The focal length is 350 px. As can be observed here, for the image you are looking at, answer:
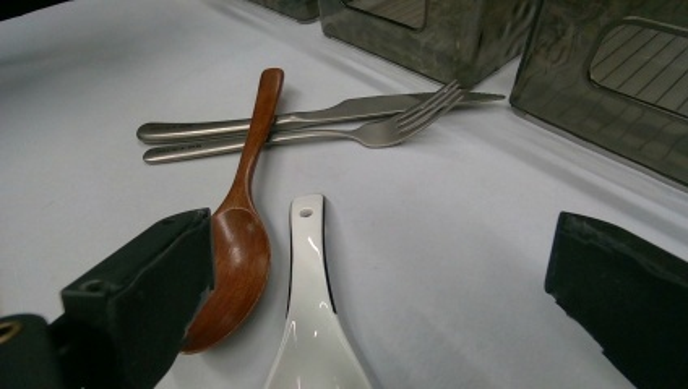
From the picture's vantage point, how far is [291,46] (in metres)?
0.296

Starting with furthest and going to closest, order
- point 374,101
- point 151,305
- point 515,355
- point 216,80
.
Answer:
point 216,80, point 374,101, point 515,355, point 151,305

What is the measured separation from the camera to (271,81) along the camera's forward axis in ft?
0.746

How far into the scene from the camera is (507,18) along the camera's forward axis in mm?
210

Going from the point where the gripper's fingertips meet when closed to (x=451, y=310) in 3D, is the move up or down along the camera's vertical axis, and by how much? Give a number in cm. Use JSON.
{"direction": "down", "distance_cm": 3.8}

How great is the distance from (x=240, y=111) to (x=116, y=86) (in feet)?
0.420

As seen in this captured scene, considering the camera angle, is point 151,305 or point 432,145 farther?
point 432,145

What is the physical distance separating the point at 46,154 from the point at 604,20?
32.4 cm

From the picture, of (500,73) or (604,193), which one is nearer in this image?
(604,193)

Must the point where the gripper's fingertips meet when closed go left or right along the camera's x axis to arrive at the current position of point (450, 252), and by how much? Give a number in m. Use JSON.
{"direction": "right", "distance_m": 0.037}

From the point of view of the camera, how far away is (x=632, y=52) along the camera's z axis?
232 mm

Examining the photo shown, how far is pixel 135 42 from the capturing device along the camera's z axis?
338 mm

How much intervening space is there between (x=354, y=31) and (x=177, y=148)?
0.155 metres

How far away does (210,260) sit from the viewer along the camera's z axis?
0.277 feet

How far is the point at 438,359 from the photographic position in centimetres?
12.4

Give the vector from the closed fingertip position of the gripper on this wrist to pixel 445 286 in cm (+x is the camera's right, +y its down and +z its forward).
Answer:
(3.2, 3.0, 2.9)

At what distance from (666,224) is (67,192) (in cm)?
30.5

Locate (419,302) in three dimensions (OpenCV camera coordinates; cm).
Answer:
(3.0, 4.2, 13.9)

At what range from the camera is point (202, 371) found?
13.0cm

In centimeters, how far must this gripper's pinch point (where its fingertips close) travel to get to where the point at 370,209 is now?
5.9

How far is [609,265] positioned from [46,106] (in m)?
0.365

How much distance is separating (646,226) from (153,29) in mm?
424

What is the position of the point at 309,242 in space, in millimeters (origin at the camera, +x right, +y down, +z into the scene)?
(-15, 20, 149)

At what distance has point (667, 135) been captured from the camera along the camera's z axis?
15.4 cm

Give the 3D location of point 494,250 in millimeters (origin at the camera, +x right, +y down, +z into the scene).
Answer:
(64, 24, 150)

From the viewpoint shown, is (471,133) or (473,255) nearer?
(473,255)

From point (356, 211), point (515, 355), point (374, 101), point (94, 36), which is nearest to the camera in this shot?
point (515, 355)
